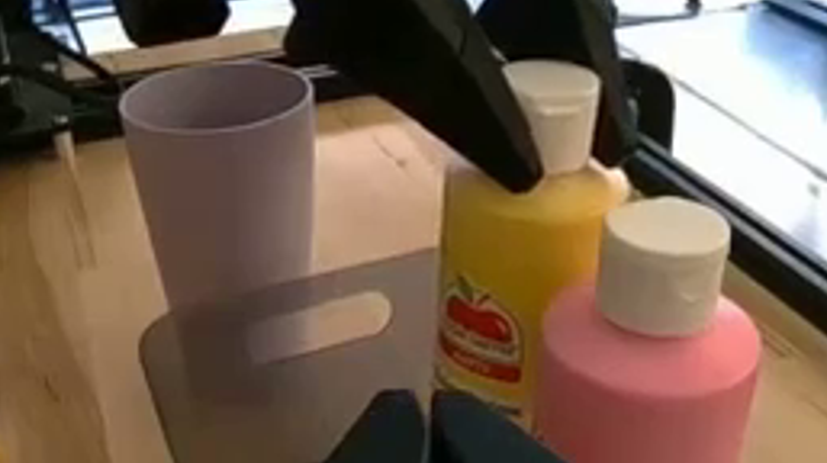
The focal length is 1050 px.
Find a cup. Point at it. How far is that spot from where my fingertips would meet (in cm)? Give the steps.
Where the fingertips would meet: at (442, 423), depth ≈ 10.9 cm
Cup: at (236, 184), depth ≈ 39.6 cm
Ahead = object depth - fingertip depth = 39.6 - 10.9 = 28.7 cm
Right of the fingertips ≈ -5.0 cm
Down from the fingertips ≈ -4.2 cm
Total distance = √(ahead² + right² + down²) = √(28.7² + (-5.0)² + (-4.2)²) = 29.4 cm
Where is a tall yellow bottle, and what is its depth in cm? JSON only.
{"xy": [516, 236], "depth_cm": 26.6}
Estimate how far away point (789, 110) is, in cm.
282.4
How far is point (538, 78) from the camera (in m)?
0.271
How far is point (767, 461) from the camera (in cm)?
40.3
